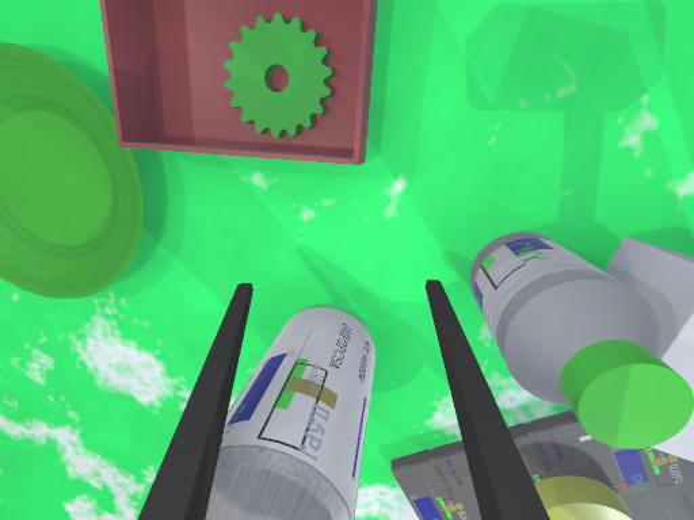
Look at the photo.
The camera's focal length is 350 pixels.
Seen from the camera, the book @ (549, 457) lies further off than the can @ (298, 425) by about ten centimetres.
Seen from the camera, the plate @ (61, 182) lies further off than the gear @ (259, 67) by about five centimetres.
Seen from the camera, the spot at (373, 68) lies further off than the bottle @ (579, 340) by about seven centimetres.
Seen from the camera, the spot at (84, 409) lies further off than the spot at (629, 96) by about twelve centimetres.
